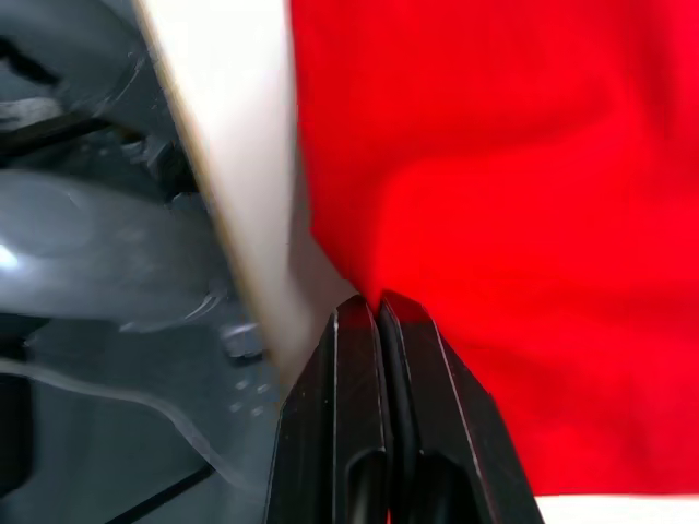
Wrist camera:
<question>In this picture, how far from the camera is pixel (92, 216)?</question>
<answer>0.288 m.</answer>
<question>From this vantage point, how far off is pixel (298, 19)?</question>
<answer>0.127 m.</answer>
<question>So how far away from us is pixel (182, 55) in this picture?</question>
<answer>0.124 m.</answer>
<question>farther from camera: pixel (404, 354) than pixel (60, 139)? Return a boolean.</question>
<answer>False</answer>
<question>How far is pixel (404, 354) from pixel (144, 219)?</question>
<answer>0.306 m.</answer>
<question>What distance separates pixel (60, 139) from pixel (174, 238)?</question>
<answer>0.692 m.</answer>
